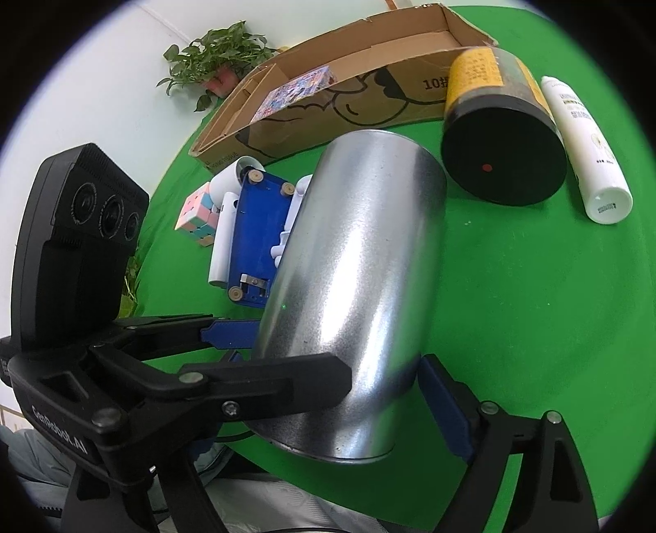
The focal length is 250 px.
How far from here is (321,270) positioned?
0.340ft

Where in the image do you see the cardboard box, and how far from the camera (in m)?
(410, 94), 0.170 m

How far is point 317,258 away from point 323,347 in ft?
0.122

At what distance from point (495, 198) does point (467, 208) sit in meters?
0.025

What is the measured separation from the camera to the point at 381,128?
0.720 ft

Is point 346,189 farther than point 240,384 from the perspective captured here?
Yes

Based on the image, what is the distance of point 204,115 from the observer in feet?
2.809

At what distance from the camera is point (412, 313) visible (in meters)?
0.103

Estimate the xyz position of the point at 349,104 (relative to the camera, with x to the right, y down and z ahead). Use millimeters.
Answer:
(20, -169, 196)

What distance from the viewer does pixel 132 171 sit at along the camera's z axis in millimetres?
648

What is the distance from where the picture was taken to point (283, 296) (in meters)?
0.109

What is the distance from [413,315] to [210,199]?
0.917 ft

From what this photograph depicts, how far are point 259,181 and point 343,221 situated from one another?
153 mm

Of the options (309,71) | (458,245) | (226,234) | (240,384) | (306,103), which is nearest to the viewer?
(240,384)

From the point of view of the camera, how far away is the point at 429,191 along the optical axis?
120mm

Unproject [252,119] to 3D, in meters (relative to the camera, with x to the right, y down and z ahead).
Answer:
(-0.121, -0.262, 0.330)

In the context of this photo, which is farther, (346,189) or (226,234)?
(226,234)

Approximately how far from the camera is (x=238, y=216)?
21.1 cm
